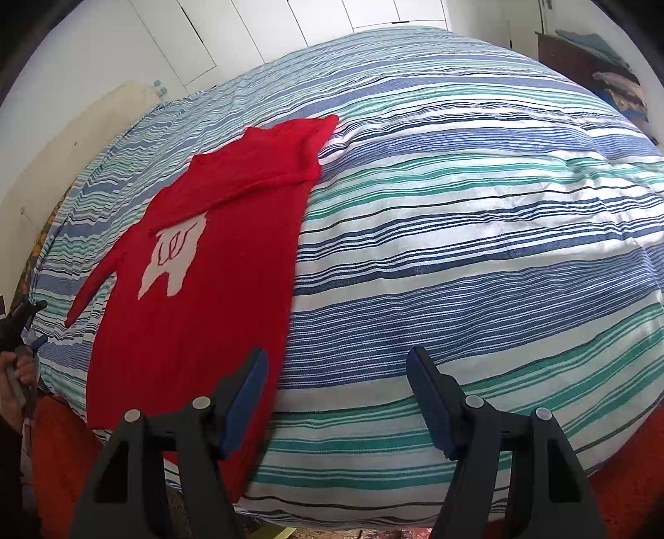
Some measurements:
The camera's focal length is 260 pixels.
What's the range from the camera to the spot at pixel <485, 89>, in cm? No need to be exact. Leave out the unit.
25
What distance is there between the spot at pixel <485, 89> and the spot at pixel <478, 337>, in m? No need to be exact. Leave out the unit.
0.39
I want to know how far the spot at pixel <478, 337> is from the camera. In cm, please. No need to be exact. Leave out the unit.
12
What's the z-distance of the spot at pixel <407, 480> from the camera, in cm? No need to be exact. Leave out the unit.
9
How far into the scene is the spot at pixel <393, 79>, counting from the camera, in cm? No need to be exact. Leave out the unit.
33
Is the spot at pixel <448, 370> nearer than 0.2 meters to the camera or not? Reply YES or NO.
YES
